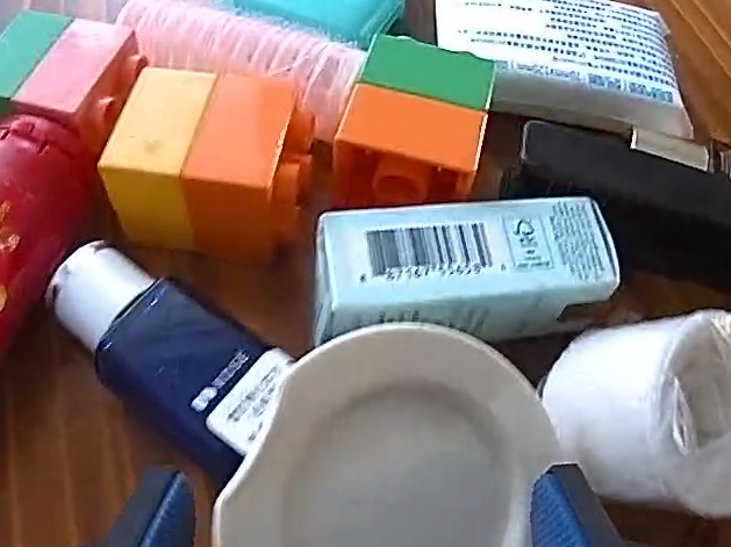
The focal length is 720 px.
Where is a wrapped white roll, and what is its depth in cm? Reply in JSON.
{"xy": [672, 417], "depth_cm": 11.8}
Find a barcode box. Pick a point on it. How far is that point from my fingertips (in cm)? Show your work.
Where the fingertips would meet: at (356, 489), depth ≈ 13.1 cm
Barcode box: at (463, 266), depth ≈ 14.5 cm
Ahead = object depth − fingertip depth = 14.5 − 13.1 = 1.4 cm
Right of the fingertips ≈ 2.2 cm
Down from the fingertips ≈ -4.2 cm
Distance = √(ahead² + right² + down²) = √(1.4² + 2.2² + (-4.2)²) = 4.9 cm
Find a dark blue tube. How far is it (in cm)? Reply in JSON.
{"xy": [172, 353], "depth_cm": 13.6}
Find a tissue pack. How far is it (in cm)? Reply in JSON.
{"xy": [561, 51], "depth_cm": 18.7}
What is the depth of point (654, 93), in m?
0.183
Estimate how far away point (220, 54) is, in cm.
17.1
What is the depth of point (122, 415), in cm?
15.0
